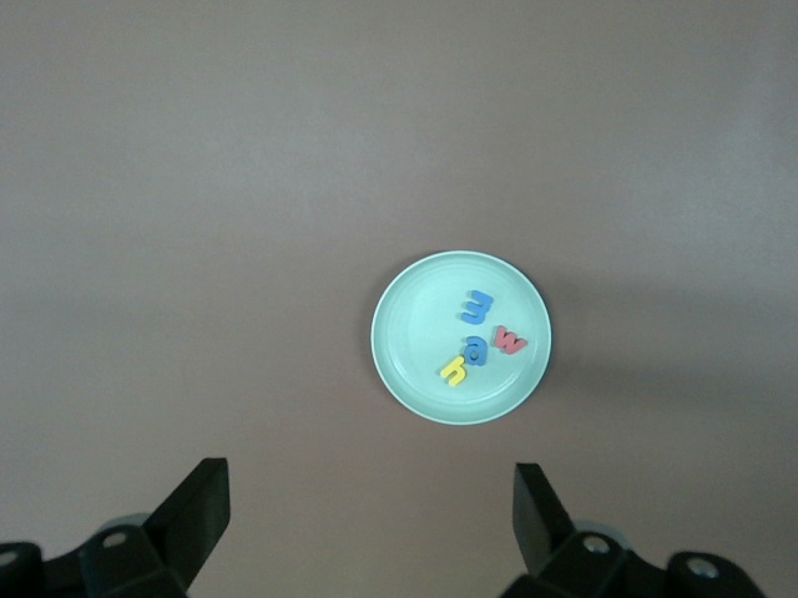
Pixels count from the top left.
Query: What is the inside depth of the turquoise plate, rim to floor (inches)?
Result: Around 0.9 inches
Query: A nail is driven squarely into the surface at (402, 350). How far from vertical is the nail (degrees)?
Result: Around 14°
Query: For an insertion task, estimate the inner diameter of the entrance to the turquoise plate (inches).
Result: Around 7.4 inches
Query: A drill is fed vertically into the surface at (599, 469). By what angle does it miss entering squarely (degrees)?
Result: Around 0°
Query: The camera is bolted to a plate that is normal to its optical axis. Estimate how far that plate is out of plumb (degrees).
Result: Around 80°
